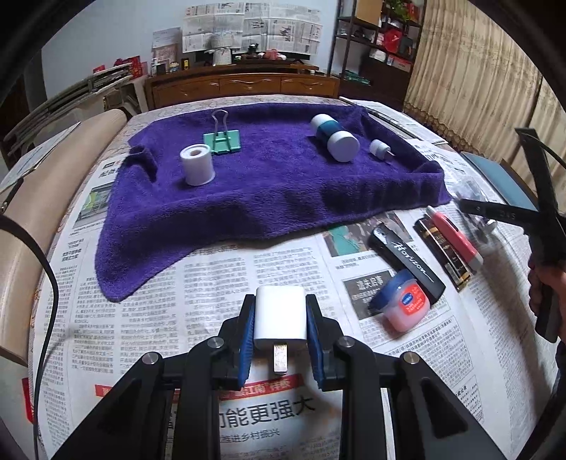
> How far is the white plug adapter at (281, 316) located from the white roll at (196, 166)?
Estimated: 5.9 inches.
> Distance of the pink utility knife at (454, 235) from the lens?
6.7 inches, roughly.
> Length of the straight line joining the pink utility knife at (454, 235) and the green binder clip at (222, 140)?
Somewhere around 10.7 inches.
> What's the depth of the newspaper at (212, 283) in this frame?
Around 5.4 inches.
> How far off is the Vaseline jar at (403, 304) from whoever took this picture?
I'd say 4.6 inches.
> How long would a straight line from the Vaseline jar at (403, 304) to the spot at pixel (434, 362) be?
They're about 2.2 inches apart.
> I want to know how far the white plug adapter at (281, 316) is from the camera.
Somewhere near 3.8 inches.
